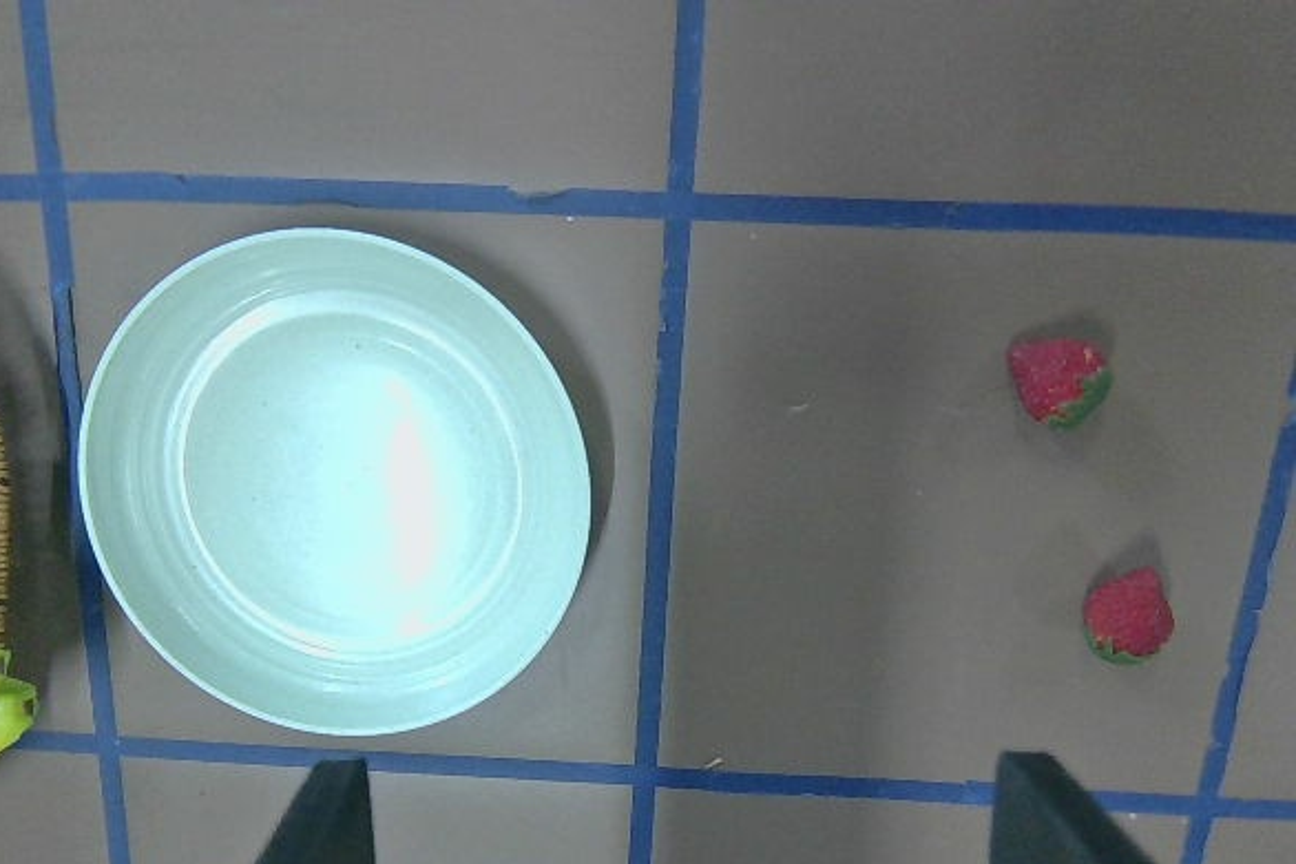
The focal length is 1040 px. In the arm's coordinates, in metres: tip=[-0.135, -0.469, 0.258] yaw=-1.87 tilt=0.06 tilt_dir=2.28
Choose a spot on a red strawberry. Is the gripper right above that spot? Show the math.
Red strawberry: at (1126, 613)
Going straight down, the gripper lands at: (671, 459)
Gap right in the picture ≈ 0.172 m
Gap up in the picture ≈ -0.057 m
Picture right, in the arm's axes = (cos(yaw), sin(yaw)) = (cos(-1.87), sin(-1.87)) = (-0.295, -0.956)
Picture up, in the arm's axes = (-sin(yaw), cos(yaw)) = (0.956, -0.295)
Move = gap right * picture right + gap up * picture up = 0.172 * (-0.295, -0.956) + (-0.057) * (0.956, -0.295) = (-0.105, -0.148) m
New position = tip + move = (-0.135, -0.469) + (-0.105, -0.148) = (-0.240, -0.617) m
Distance to move = sqrt((-0.105)^2 + (-0.148)^2) = 0.181 m
Lined up (within 0.02 m)? 0.181 >= 0.02, so no
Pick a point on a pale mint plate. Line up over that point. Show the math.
Pale mint plate: at (335, 469)
Going straight down, the gripper lands at: (671, 459)
Gap right in the picture ≈ -0.132 m
Gap up in the picture ≈ -0.002 m
Picture right, in the arm's axes = (cos(yaw), sin(yaw)) = (cos(-1.87), sin(-1.87)) = (-0.295, -0.956)
Picture up, in the arm's axes = (-sin(yaw), cos(yaw)) = (0.956, -0.295)
Move = gap right * picture right + gap up * picture up = -0.132 * (-0.295, -0.956) + (-0.002) * (0.956, -0.295) = (0.037, 0.127) m
New position = tip + move = (-0.135, -0.469) + (0.037, 0.127) = (-0.098, -0.342) m
Distance to move = sqrt(0.037^2 + 0.127^2) = 0.132 m
Already lined up (within 0.02 m)? 0.132 >= 0.02, so no
